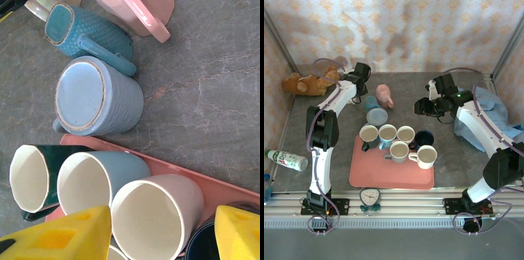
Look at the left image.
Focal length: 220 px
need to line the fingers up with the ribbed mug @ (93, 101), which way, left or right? left
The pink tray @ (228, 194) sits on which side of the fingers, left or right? right
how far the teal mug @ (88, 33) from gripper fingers ~26.0 cm
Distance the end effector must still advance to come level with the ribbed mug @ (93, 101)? ~19.0 cm
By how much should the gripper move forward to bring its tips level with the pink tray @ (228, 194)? ~14.0 cm
